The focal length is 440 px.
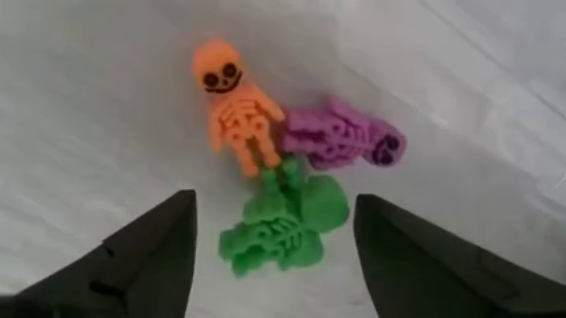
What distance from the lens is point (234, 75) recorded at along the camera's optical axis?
101 mm

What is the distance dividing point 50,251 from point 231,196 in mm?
50

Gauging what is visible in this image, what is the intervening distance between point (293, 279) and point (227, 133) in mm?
58

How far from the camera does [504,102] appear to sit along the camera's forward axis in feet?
0.43

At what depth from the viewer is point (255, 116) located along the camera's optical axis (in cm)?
10.3

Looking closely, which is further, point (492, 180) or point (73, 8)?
point (492, 180)

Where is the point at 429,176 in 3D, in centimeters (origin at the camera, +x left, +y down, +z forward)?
(-4.3, 0.5, 13.4)

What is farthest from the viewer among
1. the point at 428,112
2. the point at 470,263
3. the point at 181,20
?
the point at 428,112

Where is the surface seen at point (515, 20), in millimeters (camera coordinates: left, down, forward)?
(-63, -38, 123)

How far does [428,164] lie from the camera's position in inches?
5.21

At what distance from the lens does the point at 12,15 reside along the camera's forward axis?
0.09m

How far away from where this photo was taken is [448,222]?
143 mm

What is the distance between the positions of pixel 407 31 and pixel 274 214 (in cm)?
5.8

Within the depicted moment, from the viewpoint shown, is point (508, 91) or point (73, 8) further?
point (508, 91)

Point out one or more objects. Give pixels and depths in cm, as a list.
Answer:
- orange skeleton [236,103]: 10.2 cm

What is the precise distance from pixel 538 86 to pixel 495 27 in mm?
25

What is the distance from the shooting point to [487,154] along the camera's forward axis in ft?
0.45

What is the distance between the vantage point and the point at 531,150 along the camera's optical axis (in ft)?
0.47
